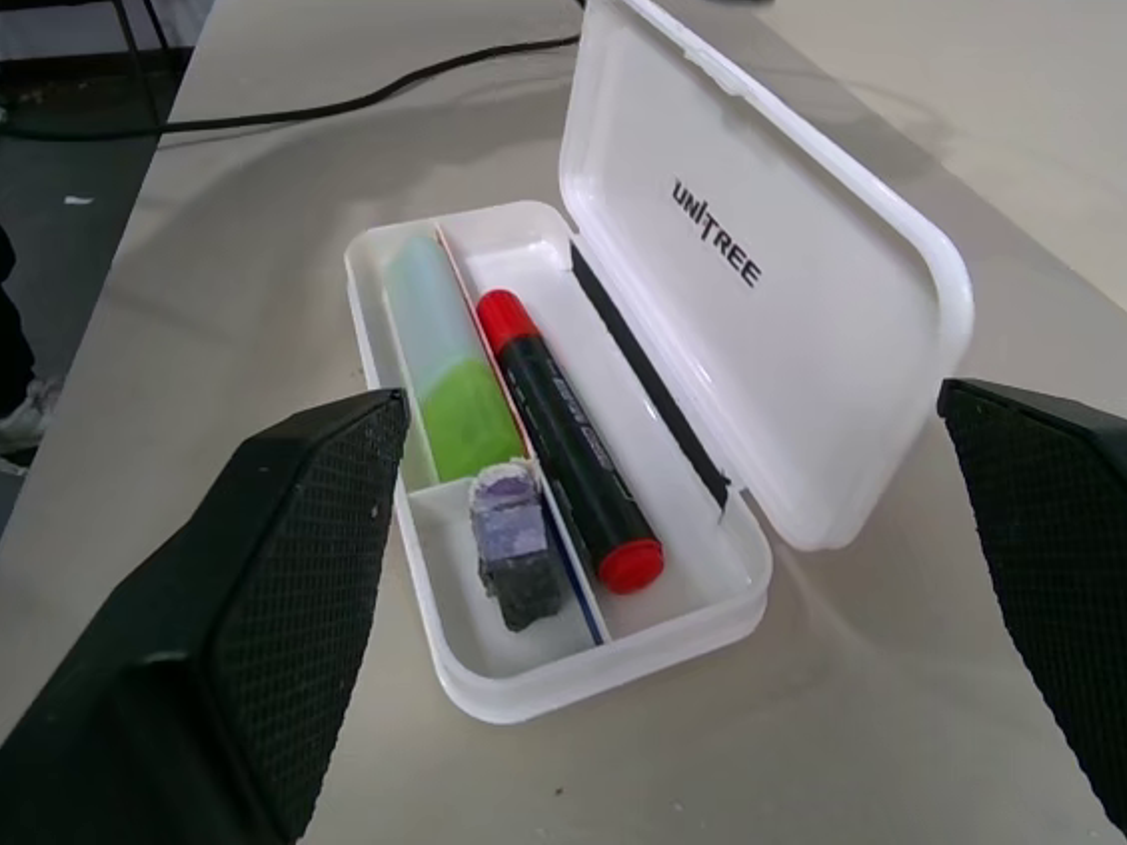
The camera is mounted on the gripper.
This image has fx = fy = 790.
Prompt: Edge to edge, how wide is the marker @ (604, 516)? Reply in plain English.
Response: The breadth of the marker @ (604, 516) is about 1.6 centimeters.

